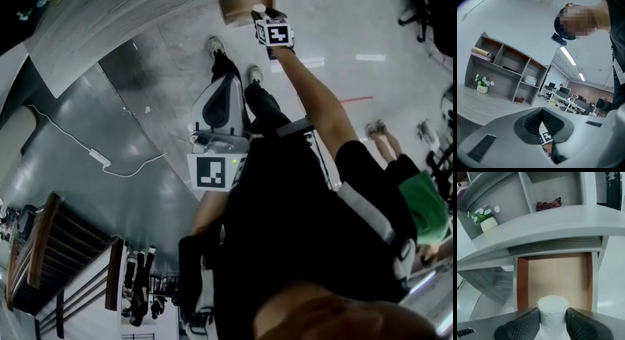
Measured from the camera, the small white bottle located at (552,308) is 9.0cm away.
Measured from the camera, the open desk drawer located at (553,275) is 20.8cm away.
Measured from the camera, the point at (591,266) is 13.8cm away.
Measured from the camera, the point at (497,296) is 73.0cm away.
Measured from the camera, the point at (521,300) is 19.5cm away.
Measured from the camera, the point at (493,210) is 50.3cm away.
